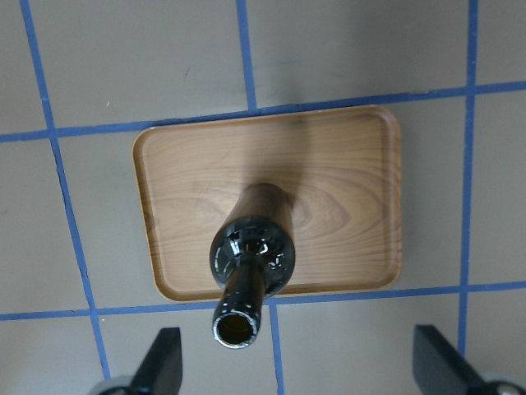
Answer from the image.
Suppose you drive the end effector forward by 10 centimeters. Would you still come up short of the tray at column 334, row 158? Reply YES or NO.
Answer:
YES
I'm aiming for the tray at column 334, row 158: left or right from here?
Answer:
right
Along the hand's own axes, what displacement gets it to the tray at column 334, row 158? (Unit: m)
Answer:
0.069 meters to the right / 0.074 meters up / 0.293 meters forward
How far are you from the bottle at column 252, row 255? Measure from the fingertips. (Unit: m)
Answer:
0.131 meters
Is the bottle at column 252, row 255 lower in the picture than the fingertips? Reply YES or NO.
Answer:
NO
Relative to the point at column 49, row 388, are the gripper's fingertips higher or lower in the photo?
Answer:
higher
